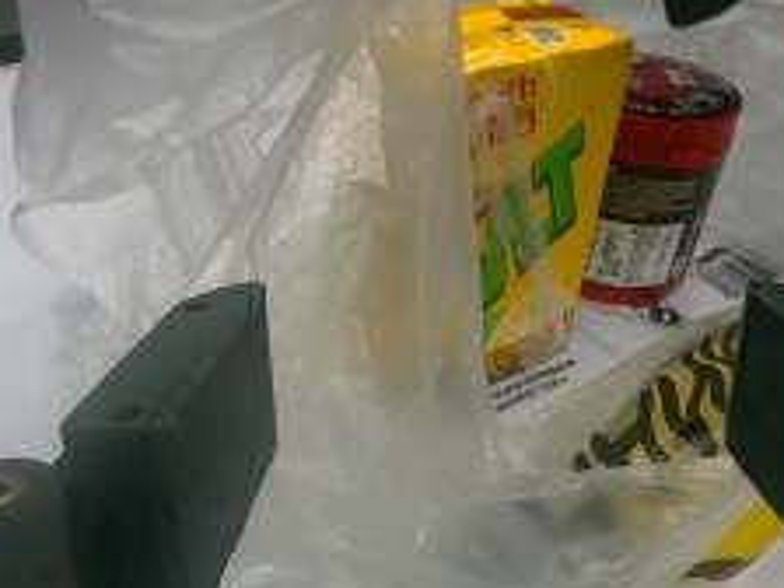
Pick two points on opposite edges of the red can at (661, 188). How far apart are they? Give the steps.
True size ≈ 8.7 cm
Edge pixels: (633, 302), (692, 65)
Size in pixels = √((692 - 633)² + (302 - 65)²) = 244 px
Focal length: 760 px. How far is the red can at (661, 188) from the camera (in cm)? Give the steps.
Depth = focal length × true size / size in pixels = 760 × 8.7 / 244 = 27.1 cm
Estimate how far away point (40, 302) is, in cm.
26.8
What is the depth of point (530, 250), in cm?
22.5
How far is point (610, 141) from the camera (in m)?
0.218
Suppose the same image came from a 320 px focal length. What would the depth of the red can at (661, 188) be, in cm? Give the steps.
Depth = focal length × true size / size in pixels = 320 × 8.7 / 244 = 11.4 cm
